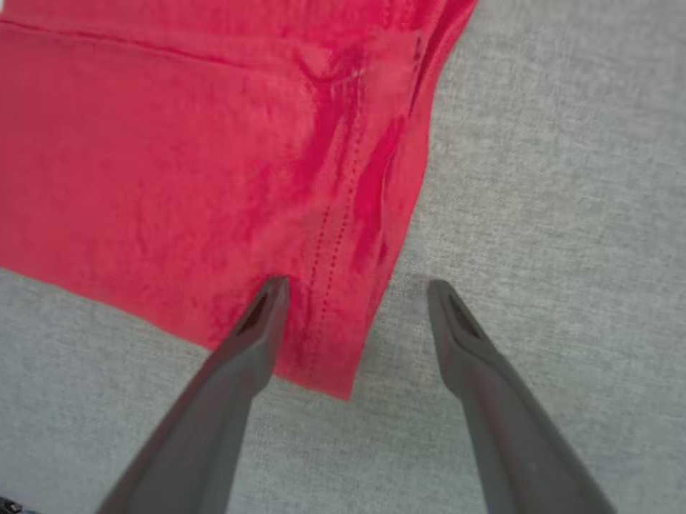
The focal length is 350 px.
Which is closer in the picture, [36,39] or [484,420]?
[484,420]

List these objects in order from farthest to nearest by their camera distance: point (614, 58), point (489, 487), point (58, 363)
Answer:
point (58, 363) → point (614, 58) → point (489, 487)

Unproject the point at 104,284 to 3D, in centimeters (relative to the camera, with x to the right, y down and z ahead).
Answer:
(-8.1, 0.9, 11.9)

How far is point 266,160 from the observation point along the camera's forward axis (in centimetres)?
10.6

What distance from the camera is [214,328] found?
116 mm

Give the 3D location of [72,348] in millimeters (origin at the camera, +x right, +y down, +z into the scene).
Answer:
(-99, 34, 126)

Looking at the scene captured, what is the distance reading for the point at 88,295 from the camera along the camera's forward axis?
0.393 feet

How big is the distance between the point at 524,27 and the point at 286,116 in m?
0.073

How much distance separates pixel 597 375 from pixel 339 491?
0.309ft

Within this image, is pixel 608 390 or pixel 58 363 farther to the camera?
pixel 58 363

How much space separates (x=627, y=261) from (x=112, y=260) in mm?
162

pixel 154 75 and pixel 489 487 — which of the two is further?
pixel 154 75

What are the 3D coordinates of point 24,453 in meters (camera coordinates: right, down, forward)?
(-0.133, 0.082, 0.140)

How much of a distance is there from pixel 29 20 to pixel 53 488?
0.178 m

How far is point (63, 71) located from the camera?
0.108 meters

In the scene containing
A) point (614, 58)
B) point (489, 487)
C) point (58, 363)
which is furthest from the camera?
point (58, 363)

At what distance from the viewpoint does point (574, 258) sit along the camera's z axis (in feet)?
0.339

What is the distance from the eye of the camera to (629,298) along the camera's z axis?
0.103m

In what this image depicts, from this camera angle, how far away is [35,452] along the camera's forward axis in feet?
0.456

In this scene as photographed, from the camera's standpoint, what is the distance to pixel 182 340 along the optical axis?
120 mm

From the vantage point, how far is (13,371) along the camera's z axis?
131 millimetres

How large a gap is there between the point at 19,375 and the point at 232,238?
0.107m

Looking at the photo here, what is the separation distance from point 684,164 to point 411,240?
0.082 metres
